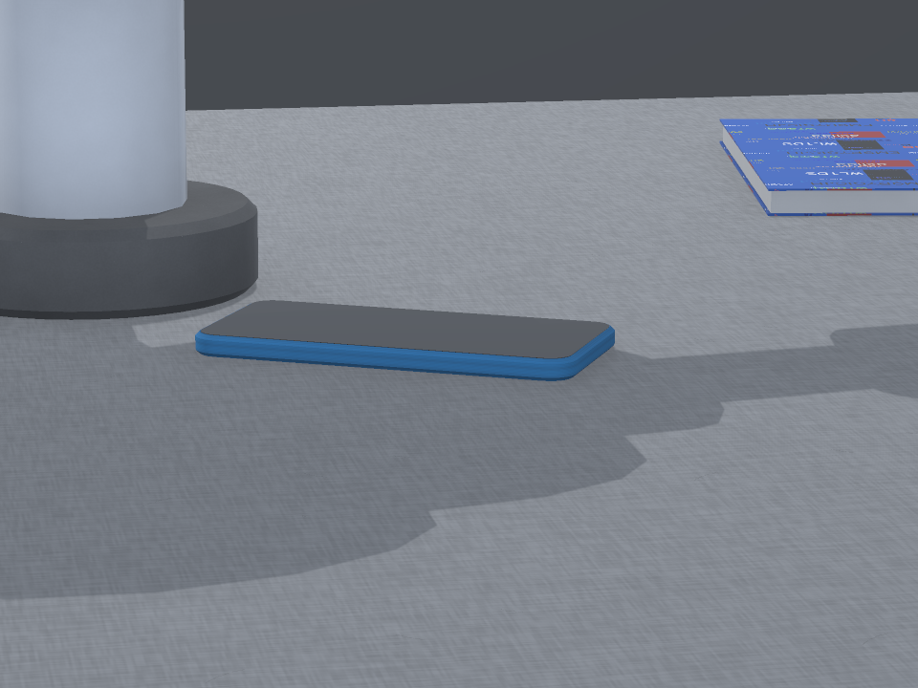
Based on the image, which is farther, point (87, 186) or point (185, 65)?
point (185, 65)

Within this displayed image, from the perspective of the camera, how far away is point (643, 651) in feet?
2.803

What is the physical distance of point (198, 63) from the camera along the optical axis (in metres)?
1.973

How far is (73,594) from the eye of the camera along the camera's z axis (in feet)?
2.964

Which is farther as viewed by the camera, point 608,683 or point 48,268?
point 48,268

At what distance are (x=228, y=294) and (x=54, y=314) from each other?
0.236ft

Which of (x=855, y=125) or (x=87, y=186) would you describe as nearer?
(x=87, y=186)

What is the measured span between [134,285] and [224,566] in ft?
1.134

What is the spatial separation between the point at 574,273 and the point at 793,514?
381 mm

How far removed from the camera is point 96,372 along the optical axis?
1174 millimetres

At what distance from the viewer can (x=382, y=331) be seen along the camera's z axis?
1.205 meters

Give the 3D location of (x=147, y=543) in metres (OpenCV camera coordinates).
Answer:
(-0.091, 0.058, 0.955)

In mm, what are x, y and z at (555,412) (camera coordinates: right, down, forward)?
(33, 23, 1115)

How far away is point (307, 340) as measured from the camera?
3.898 feet

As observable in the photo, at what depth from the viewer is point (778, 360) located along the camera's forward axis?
3.919ft

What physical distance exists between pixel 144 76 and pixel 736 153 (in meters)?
0.440

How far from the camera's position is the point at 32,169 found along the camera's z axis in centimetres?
127.9
